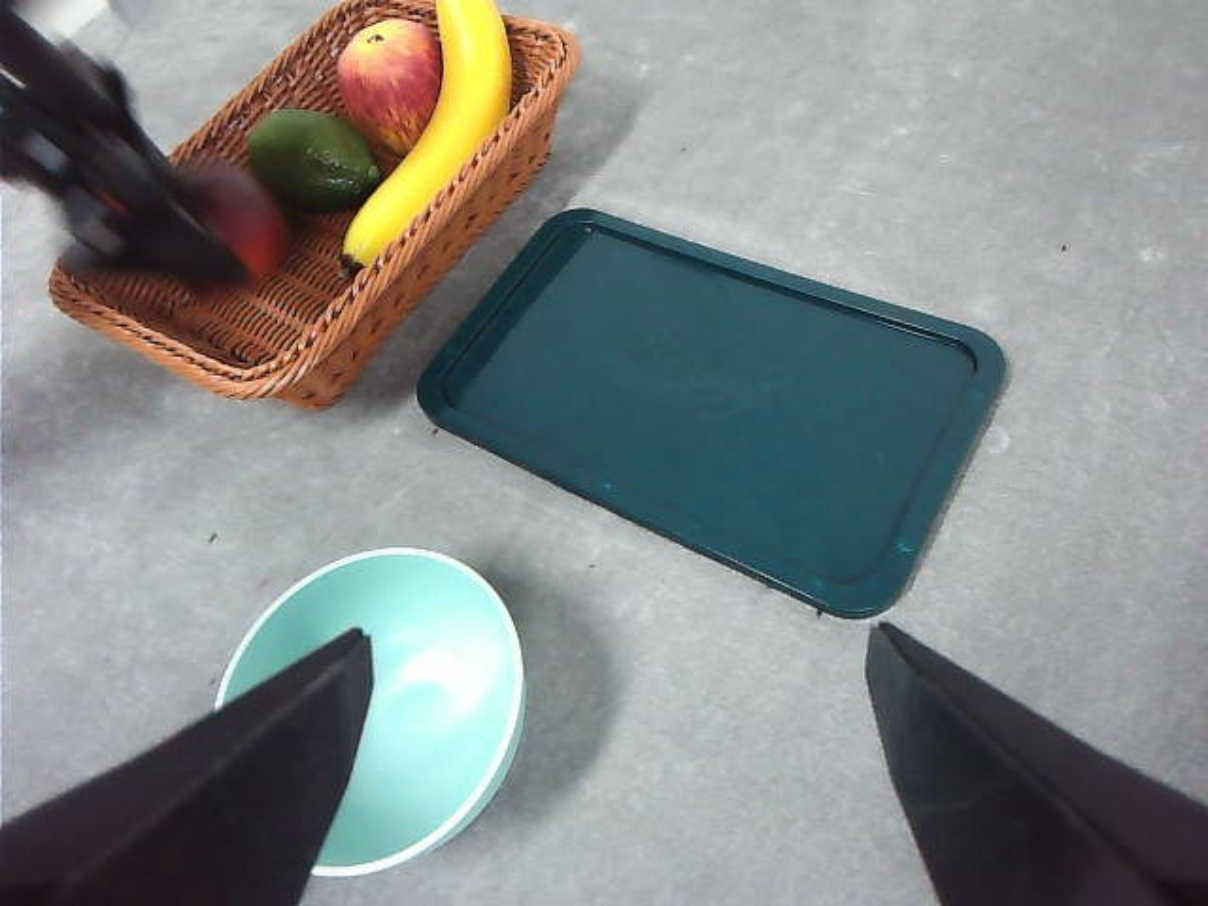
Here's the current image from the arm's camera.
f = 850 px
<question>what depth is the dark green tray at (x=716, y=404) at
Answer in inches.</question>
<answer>About 16.6 inches.</answer>
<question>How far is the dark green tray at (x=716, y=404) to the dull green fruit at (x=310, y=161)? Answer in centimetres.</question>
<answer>About 27.8 centimetres.</answer>
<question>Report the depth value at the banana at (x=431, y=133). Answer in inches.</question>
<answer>About 19.0 inches.</answer>
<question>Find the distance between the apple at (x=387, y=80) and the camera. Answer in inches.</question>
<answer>About 19.6 inches.</answer>
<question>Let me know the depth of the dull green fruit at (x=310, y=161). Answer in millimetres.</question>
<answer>About 494 millimetres.</answer>
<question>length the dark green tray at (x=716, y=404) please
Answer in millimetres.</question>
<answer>About 269 millimetres.</answer>
